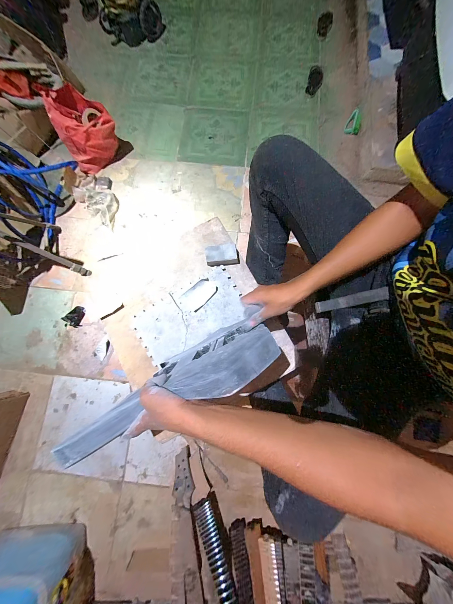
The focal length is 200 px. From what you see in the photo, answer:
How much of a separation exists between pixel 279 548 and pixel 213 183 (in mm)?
1592

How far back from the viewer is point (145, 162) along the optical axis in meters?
1.135

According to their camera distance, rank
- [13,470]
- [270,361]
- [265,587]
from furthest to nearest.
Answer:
[13,470], [265,587], [270,361]

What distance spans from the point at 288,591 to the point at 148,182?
1813 mm

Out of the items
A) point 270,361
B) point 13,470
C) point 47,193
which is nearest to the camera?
point 270,361

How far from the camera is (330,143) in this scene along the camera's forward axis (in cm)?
113.2

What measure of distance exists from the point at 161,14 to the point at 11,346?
197.2 centimetres

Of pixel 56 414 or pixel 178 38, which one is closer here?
pixel 56 414

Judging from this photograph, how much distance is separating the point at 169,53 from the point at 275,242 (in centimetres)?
159.5

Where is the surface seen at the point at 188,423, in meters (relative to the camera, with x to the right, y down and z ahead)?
(-0.050, 0.160, 0.267)

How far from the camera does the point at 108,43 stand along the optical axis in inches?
48.81

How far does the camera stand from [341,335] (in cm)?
43.0

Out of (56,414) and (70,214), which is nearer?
(56,414)

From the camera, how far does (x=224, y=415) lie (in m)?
0.268

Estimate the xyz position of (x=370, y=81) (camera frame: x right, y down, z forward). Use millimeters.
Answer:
(775, -1191, 1096)

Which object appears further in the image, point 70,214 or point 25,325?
point 70,214

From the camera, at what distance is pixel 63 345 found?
0.956 metres

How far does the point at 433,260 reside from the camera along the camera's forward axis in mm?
276

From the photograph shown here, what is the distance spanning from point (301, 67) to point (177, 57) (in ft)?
2.482

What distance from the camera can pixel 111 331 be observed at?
0.576 metres

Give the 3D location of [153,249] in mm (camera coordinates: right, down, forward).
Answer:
(-374, -270, 1036)

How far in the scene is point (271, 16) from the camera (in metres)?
1.303

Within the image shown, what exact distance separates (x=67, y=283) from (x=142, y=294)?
0.689 metres
